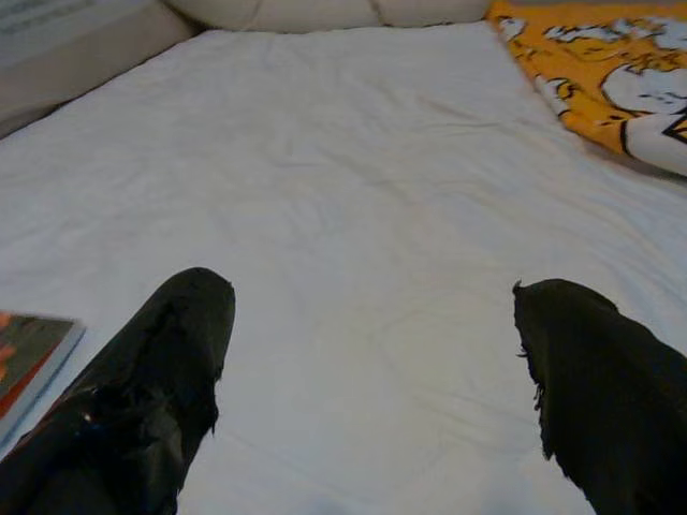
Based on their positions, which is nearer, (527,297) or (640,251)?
(527,297)

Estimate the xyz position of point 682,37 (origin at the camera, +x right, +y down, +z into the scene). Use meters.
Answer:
(0.585, -0.376, 0.748)

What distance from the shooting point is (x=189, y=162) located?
52.2cm

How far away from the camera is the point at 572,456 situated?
76mm

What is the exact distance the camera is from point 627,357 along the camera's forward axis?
67 mm

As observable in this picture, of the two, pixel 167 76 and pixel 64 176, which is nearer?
pixel 64 176

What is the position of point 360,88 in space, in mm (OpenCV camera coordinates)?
(28, -261, 680)

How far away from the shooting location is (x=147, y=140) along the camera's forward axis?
1.893 ft

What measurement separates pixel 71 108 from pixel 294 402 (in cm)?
66.2

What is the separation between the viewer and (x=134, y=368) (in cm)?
6.4

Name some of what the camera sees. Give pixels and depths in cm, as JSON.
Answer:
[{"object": "book", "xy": [27, 349], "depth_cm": 29.9}]

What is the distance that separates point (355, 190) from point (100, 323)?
0.859ft

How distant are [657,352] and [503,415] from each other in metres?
0.208

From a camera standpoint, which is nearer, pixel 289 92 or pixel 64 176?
pixel 64 176

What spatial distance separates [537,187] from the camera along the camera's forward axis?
43.8cm

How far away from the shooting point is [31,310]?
0.338m

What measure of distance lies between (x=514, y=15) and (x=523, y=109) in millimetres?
457

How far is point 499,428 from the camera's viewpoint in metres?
0.248
